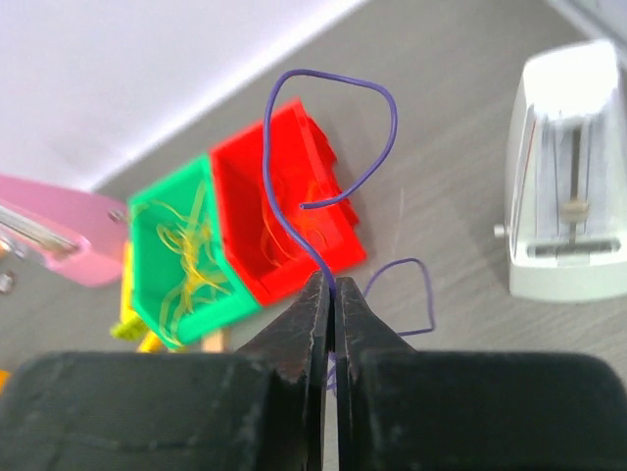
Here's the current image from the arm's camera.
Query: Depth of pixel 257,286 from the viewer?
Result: Approx. 0.418 metres
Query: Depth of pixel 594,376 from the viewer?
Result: Approx. 0.032 metres
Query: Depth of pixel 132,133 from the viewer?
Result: Approx. 0.685 metres
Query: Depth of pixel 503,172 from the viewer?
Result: Approx. 0.389 metres
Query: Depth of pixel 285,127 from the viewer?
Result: Approx. 0.460 metres
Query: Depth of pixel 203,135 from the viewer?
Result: Approx. 0.634 metres
